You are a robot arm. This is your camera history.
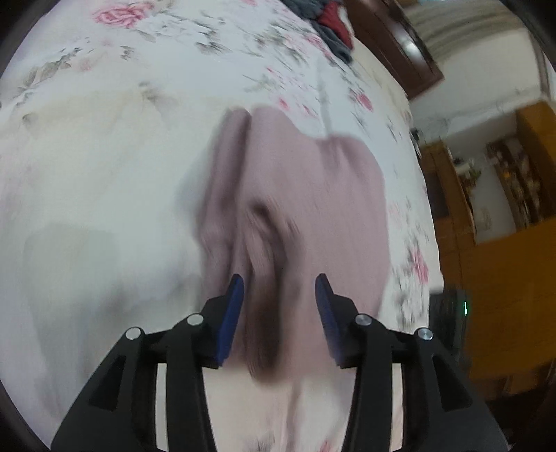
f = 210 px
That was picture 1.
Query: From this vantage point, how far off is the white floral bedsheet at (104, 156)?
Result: 11.4 centimeters
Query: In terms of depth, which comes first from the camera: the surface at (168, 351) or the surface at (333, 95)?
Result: The surface at (168, 351)
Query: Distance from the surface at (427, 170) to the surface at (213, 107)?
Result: 224.4 centimeters
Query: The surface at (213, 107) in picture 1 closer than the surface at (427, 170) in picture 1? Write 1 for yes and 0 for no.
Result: 1
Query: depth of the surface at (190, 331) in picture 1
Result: 7.0 centimeters
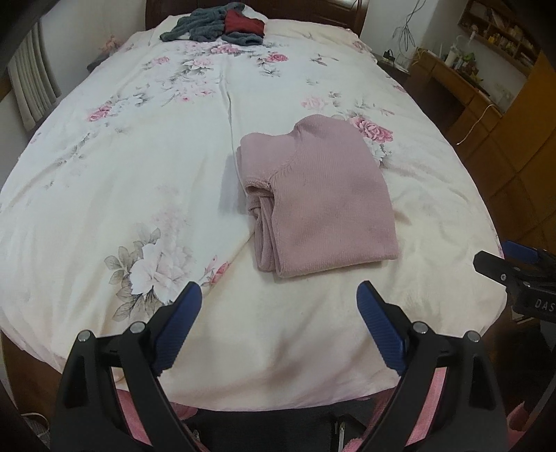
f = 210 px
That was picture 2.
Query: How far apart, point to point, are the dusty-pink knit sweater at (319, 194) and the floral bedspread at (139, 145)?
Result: 40.2 centimeters
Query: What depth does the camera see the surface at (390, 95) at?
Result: 66.7 centimeters
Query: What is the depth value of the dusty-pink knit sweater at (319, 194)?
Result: 28.4 centimeters
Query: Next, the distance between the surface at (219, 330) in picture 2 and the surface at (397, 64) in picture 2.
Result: 217.0 centimeters
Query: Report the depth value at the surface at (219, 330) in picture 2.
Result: 23.8 centimeters
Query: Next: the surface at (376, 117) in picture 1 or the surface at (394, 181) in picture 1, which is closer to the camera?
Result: The surface at (394, 181) in picture 1
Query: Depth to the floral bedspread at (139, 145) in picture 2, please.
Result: 37.5 centimeters
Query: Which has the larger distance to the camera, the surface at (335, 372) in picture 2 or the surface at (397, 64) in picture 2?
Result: The surface at (397, 64) in picture 2
